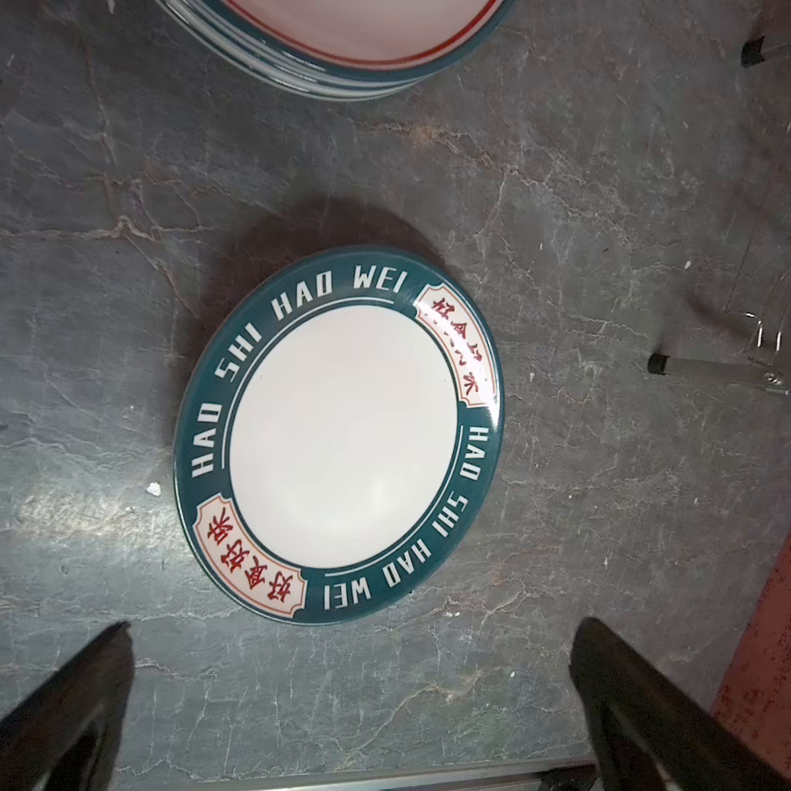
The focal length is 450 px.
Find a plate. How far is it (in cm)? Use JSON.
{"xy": [338, 440], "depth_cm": 23.9}
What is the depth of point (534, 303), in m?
0.295
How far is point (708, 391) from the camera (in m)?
0.421
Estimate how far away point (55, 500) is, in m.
0.191
